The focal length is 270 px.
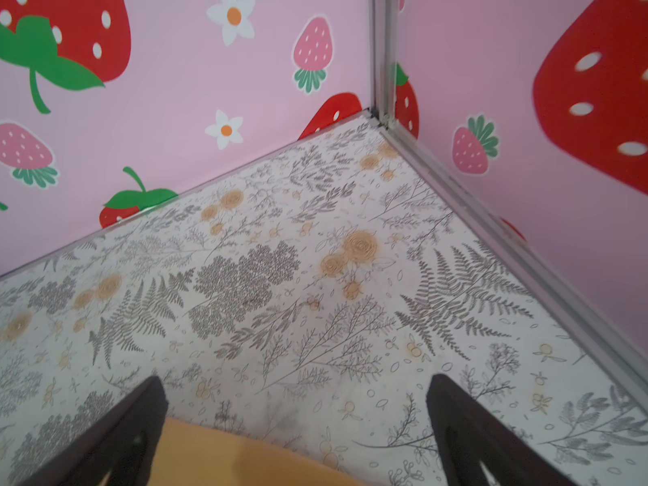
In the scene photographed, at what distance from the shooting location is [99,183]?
41.6cm

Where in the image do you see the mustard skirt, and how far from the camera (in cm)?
[228, 459], 24.3 cm

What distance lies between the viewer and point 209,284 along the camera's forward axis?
350 mm

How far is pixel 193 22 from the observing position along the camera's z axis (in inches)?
13.04

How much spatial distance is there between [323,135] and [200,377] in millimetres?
388

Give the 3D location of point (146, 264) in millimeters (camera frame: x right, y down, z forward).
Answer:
(-267, 30, 385)

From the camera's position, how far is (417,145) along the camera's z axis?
45.5 cm

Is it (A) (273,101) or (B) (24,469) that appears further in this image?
(A) (273,101)

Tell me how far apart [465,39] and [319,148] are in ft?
0.739

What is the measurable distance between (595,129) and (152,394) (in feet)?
1.139

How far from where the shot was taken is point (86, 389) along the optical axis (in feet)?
0.981

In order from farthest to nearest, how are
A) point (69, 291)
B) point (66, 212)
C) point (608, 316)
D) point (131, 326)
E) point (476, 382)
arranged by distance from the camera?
1. point (66, 212)
2. point (69, 291)
3. point (131, 326)
4. point (608, 316)
5. point (476, 382)

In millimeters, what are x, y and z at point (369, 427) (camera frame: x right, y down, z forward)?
(38, 151, 247)

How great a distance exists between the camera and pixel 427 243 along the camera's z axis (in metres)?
0.333

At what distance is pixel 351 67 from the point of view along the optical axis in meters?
0.448

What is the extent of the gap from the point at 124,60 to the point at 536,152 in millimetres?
496

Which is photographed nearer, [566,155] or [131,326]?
[566,155]

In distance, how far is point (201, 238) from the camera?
395 mm
